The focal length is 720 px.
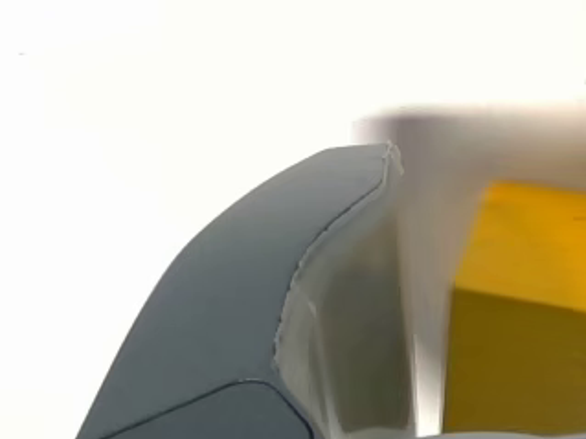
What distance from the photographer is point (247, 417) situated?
0.073 meters

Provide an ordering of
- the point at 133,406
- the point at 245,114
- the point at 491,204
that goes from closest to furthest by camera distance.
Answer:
1. the point at 133,406
2. the point at 491,204
3. the point at 245,114

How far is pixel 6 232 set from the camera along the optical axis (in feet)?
0.736

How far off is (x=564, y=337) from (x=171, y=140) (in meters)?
0.106

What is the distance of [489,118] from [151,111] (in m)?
0.081

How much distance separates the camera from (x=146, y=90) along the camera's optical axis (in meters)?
0.173

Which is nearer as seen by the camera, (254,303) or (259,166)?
(254,303)

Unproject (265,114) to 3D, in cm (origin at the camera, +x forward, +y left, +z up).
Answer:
(16.3, 0.6, 2.3)

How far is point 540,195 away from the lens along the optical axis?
13.9 cm

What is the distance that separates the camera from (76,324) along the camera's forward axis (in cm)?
23.6

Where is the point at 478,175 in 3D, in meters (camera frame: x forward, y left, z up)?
(0.149, -0.039, 0.009)

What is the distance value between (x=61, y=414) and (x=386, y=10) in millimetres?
198

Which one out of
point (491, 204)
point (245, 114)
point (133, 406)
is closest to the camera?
point (133, 406)

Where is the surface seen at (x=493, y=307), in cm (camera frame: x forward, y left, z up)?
(11.6, -3.3, -1.5)

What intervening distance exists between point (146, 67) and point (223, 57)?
2.1 cm

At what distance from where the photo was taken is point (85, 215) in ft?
0.678

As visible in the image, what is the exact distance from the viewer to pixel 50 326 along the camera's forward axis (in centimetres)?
24.2

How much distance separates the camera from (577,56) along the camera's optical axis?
0.127 meters

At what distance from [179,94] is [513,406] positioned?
0.101 meters

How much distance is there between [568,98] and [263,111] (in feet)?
0.219

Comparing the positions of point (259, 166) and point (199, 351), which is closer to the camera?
point (199, 351)

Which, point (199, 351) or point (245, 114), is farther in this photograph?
point (245, 114)

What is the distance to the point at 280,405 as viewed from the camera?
7.3 cm
